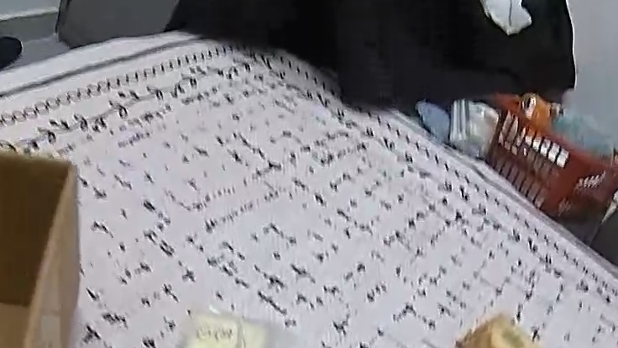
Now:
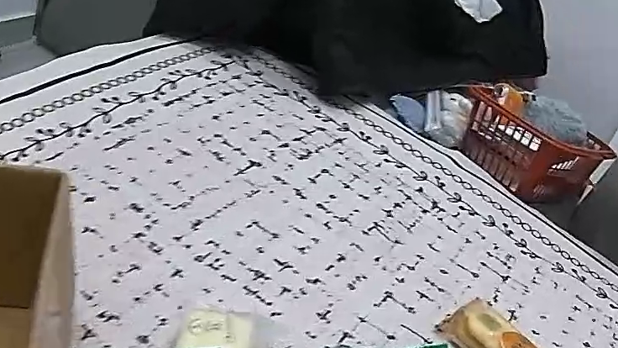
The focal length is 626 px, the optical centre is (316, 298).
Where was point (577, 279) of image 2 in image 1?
[601, 299]
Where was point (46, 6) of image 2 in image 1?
[70, 2]
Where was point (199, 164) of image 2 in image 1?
[216, 164]
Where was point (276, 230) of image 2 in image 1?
[294, 236]
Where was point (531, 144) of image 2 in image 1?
[558, 158]
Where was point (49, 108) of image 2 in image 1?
[64, 99]
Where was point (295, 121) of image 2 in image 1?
[318, 124]
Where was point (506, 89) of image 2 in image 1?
[534, 101]
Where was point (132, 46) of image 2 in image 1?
[152, 41]
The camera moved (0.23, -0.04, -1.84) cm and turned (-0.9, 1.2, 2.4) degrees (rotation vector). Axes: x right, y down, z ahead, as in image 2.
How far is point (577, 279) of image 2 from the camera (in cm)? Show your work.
Same point in image 1: (601, 299)
Lens distortion: too large to triangulate
Estimated depth ≈ 51.8 cm
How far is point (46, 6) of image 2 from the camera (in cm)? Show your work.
Same point in image 1: (70, 2)
Lens distortion: too large to triangulate
Estimated depth ≈ 139.6 cm
